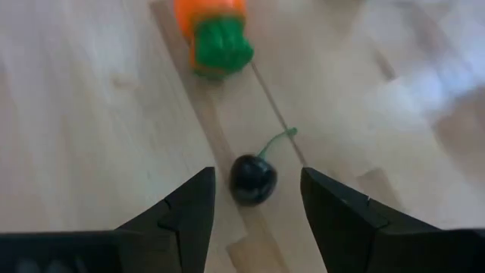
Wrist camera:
(1) Need to align with the dark cherry at [252, 180]: what's my horizontal and vertical correction?
Solution: Left by 0.5 cm, down by 0.4 cm
(2) How far is it, along the gripper's heading, from the fingertips to the dark cherry at [252, 180]?
Solution: 0.6 cm
